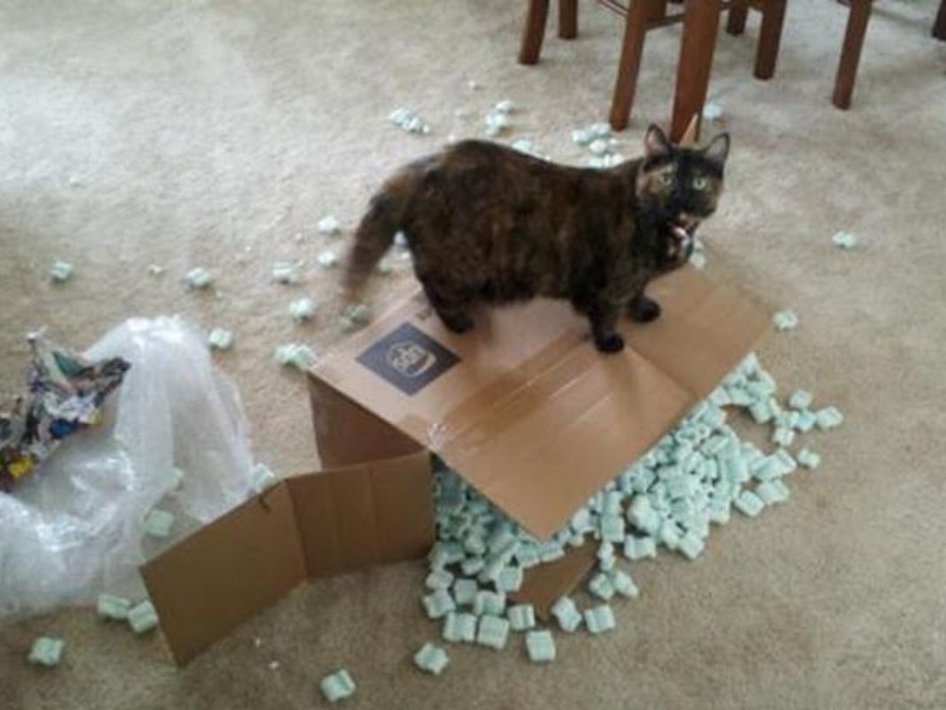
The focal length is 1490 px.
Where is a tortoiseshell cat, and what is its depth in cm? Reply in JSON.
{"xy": [544, 227], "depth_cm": 180.3}
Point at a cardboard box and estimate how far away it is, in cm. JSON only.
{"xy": [474, 424], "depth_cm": 172.2}
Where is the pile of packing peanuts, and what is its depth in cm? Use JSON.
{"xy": [614, 519], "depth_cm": 184.4}
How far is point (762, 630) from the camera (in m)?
1.77
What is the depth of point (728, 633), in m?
1.76
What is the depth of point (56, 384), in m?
1.86
